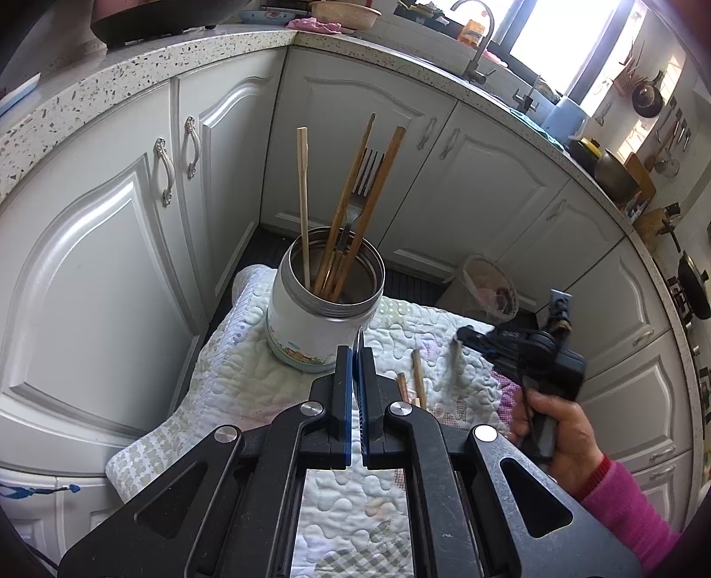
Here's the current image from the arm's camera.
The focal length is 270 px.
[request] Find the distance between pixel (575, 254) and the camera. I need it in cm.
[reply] 86.1
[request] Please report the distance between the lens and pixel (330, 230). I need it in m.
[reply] 0.235
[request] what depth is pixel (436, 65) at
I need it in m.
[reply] 0.755
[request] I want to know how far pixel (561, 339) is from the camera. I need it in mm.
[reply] 224
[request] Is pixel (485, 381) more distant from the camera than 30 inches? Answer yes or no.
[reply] No
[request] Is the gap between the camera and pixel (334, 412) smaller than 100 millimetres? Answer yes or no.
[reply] Yes
